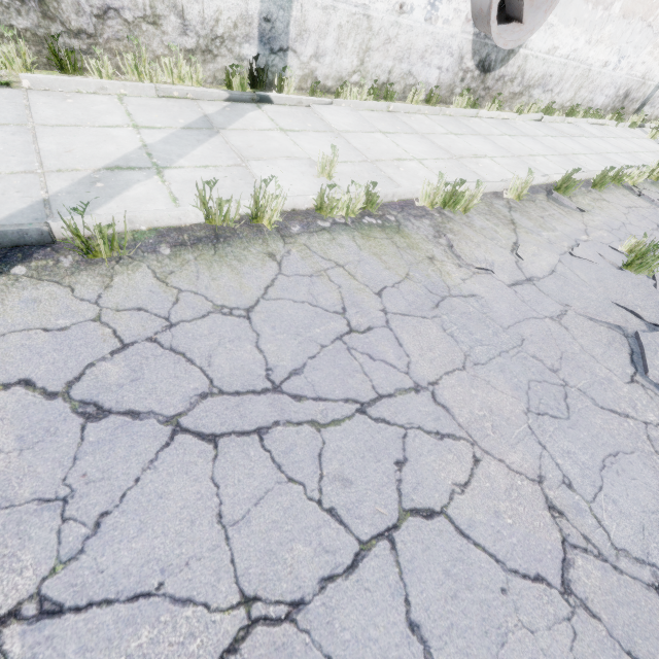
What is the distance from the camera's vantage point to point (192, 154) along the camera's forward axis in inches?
155

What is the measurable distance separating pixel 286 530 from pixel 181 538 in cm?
51

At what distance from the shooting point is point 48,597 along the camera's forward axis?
4.47 feet

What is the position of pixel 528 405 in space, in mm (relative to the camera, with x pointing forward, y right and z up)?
(2621, 1585, -602)

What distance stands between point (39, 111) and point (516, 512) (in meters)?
6.01

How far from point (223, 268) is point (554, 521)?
2.98 meters

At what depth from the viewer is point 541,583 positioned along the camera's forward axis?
1.82 meters

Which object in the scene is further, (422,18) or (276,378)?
(422,18)

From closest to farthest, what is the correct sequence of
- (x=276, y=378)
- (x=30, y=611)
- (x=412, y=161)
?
(x=30, y=611)
(x=276, y=378)
(x=412, y=161)

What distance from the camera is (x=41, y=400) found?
6.02ft

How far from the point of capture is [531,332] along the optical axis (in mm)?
3232

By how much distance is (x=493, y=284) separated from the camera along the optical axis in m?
3.62

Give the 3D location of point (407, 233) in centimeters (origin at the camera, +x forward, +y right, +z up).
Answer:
(390, 92, 114)

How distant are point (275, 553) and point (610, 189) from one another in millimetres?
9097

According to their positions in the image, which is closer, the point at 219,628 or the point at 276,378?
the point at 219,628

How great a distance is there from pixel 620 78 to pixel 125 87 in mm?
15838

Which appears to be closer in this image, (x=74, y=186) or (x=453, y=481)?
(x=453, y=481)

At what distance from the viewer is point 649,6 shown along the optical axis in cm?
966

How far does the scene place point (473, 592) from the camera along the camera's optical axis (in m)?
1.72

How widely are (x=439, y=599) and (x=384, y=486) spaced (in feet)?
1.87

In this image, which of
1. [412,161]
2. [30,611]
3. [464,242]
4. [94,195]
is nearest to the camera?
[30,611]

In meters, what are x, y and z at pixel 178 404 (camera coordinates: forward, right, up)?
(1.99, -0.91, -0.45)

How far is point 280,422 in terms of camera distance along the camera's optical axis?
81.3 inches
